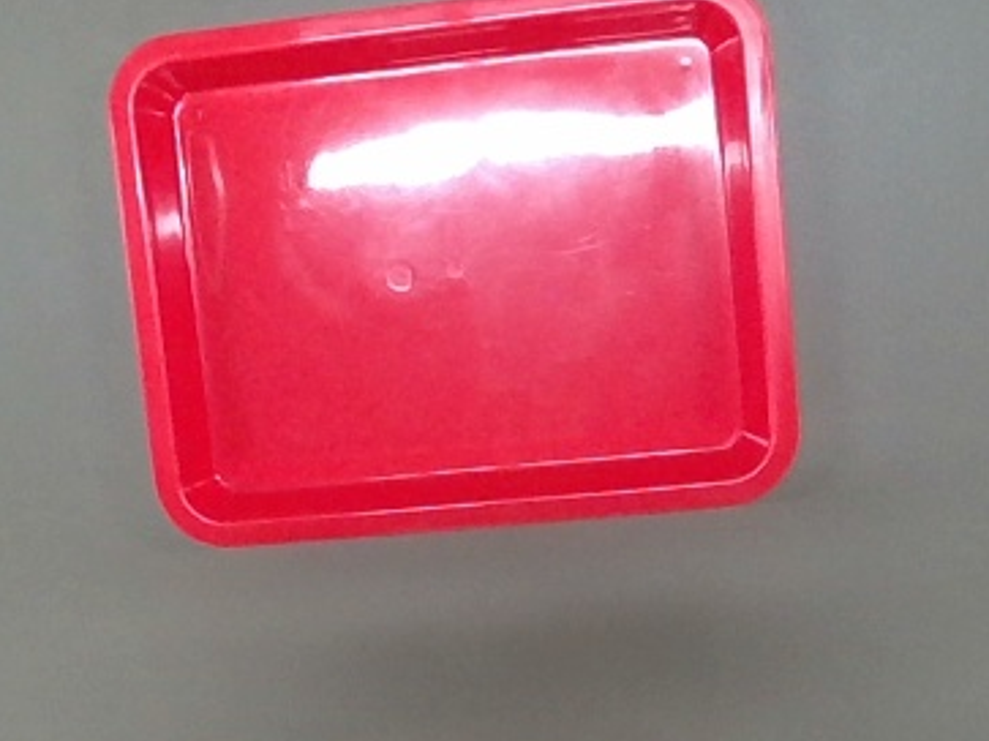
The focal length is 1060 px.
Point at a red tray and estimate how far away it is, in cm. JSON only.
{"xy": [448, 14], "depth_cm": 52.2}
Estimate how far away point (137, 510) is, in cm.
58.4
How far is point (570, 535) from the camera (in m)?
0.568
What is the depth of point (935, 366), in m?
0.547
